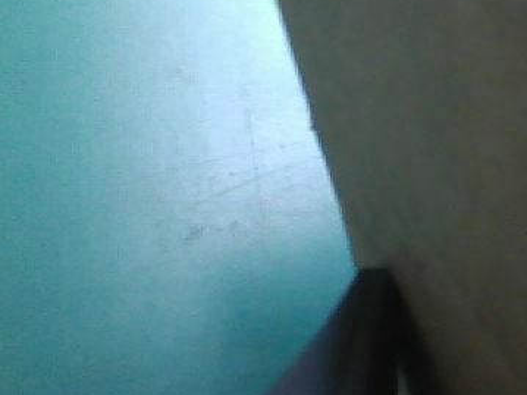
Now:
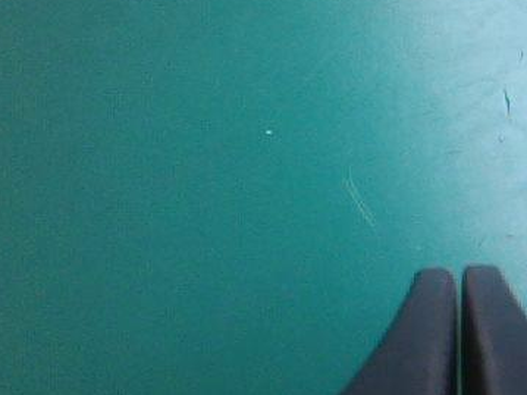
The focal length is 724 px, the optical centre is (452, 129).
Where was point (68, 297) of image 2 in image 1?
out of view
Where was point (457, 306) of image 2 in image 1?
on the gripper
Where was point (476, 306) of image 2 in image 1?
on the gripper
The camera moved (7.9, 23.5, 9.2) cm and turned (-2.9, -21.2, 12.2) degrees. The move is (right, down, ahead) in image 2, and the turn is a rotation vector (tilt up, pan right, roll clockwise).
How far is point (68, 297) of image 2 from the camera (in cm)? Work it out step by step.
Match in image 1: out of view, so can't triangulate
Depth ≈ 21.1 cm
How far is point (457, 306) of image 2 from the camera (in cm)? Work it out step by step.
Match in image 1: it moves with the camera, so can't triangulate
Depth ≈ 10.3 cm
